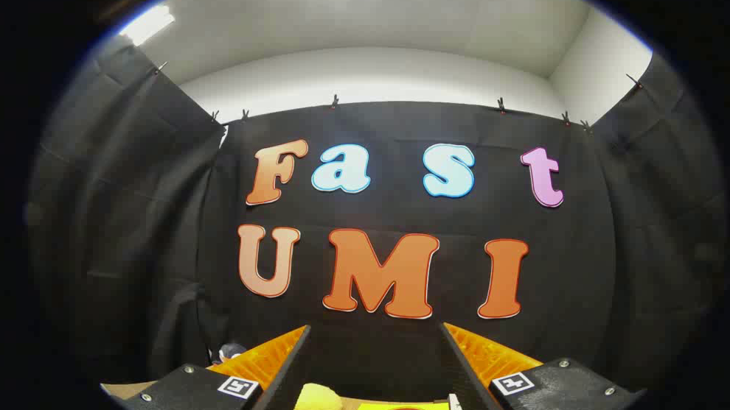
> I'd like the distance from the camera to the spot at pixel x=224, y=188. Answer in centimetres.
104.9
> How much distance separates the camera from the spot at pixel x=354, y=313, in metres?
0.720
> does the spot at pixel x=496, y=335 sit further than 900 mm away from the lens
No
